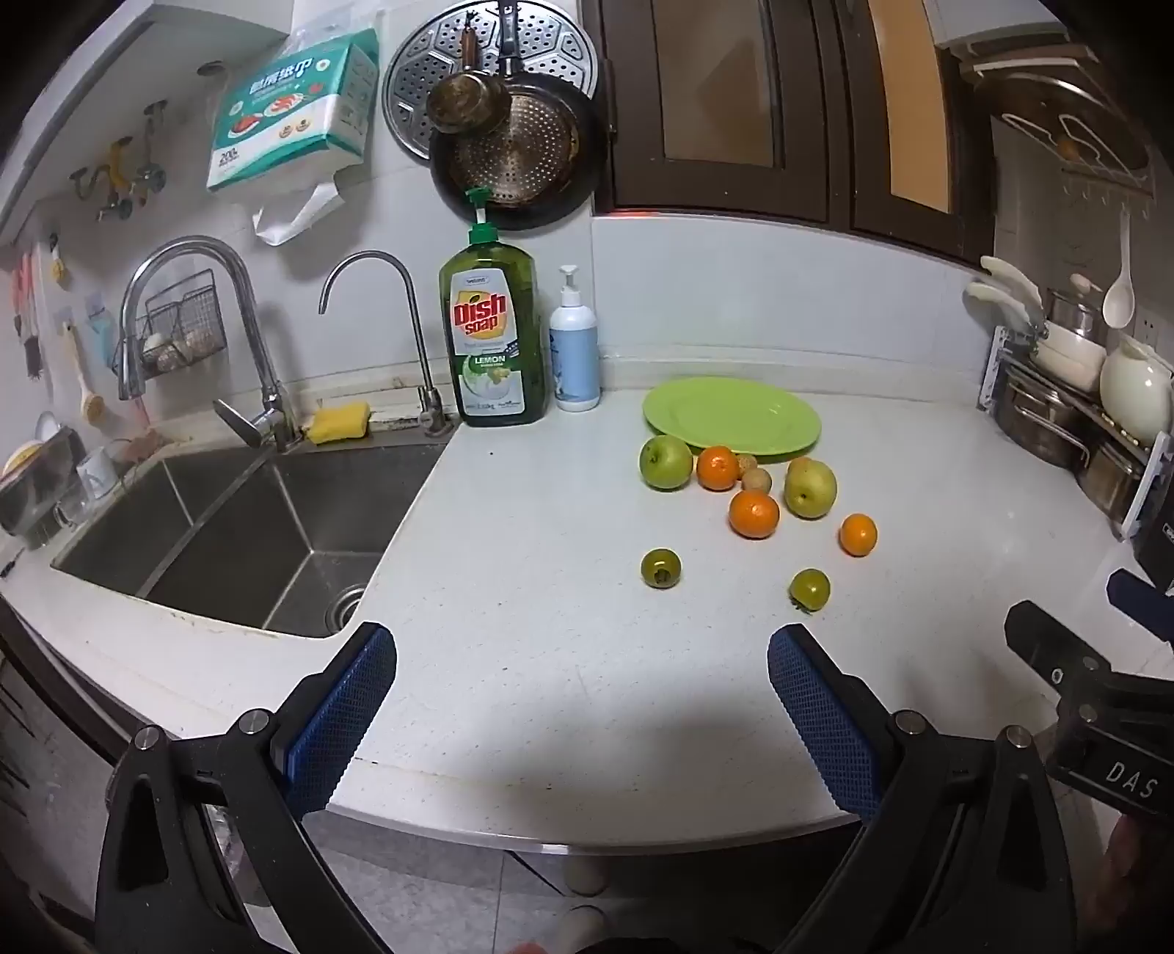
The green plate sits 0.527 m from the camera.
The width of the green apple at (x=666, y=459) is 0.049 m.
In this image, the depth of the green apple at (x=666, y=459) is roughly 0.395 m.
